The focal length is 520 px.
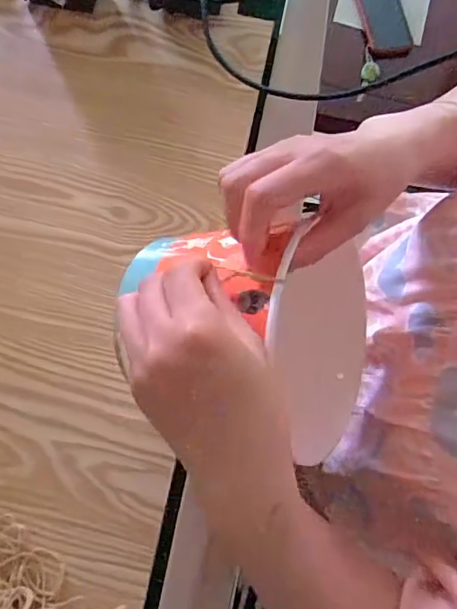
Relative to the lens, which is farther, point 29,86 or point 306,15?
point 306,15

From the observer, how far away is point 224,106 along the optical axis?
0.509m

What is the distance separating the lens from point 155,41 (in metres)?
0.518

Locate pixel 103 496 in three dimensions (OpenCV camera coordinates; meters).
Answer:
(-0.105, 0.154, 0.436)

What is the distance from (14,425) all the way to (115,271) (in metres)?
0.159

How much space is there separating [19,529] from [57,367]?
131 millimetres

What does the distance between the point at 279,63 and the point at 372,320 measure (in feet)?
1.089

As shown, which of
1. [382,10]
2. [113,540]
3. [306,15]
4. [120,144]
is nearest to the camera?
[113,540]

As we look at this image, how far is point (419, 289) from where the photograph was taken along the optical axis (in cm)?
37.6

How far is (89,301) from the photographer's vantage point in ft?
1.529

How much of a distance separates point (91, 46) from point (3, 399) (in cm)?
36.9

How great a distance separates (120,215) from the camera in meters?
0.483

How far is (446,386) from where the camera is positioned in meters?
0.337

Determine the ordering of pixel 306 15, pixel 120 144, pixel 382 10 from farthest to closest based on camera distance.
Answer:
pixel 382 10
pixel 306 15
pixel 120 144

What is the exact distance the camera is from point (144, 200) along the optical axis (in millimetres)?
487

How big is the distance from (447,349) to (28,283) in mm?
349

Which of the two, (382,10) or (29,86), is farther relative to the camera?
(382,10)

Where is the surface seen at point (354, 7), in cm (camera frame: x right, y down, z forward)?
(23.4, -56.7, 94.2)

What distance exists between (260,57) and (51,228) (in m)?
0.285

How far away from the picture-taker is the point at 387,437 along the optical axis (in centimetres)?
37.9

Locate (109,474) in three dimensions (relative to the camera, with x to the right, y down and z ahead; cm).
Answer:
(-10.2, 13.8, 43.9)

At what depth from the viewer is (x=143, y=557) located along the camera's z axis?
1.421 feet

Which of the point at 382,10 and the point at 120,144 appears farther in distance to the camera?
the point at 382,10
